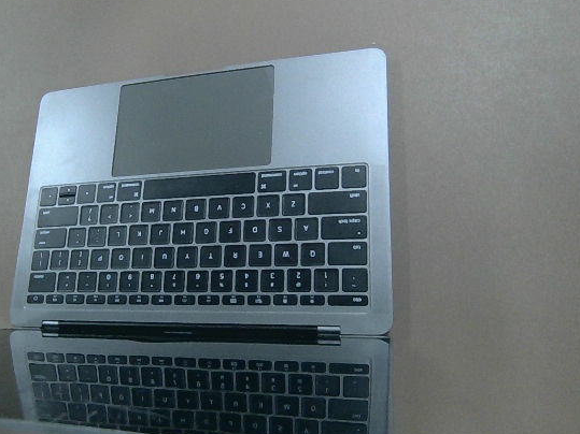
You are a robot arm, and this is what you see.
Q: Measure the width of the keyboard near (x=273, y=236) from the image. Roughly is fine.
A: About 101 millimetres, judging by the image.
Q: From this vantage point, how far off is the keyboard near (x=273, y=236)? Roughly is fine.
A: 359 millimetres, roughly.
